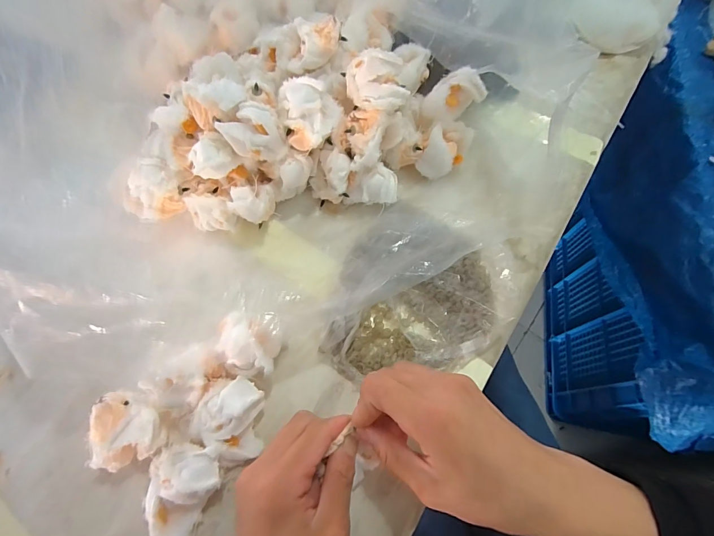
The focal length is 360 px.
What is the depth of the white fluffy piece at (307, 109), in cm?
34.7
